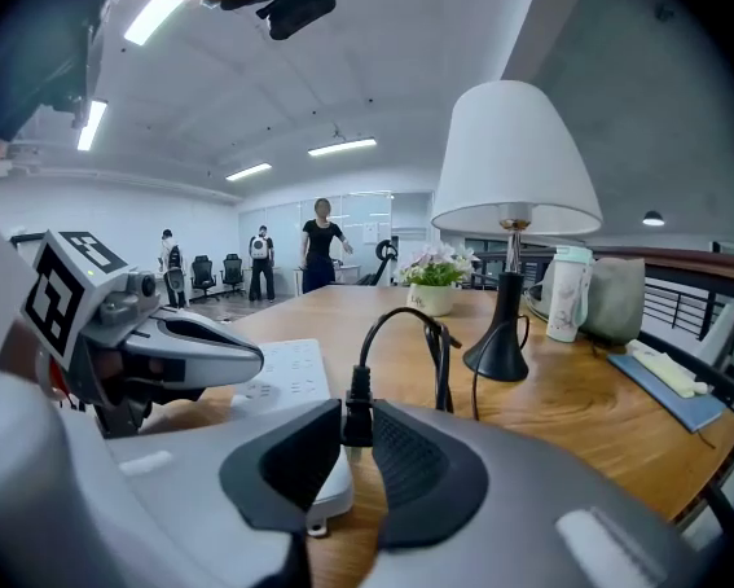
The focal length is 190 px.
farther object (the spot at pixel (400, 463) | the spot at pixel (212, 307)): the spot at pixel (212, 307)
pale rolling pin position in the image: not in view
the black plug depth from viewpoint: 3.9 inches
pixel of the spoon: no spoon in view
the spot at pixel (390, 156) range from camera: 149.6 inches
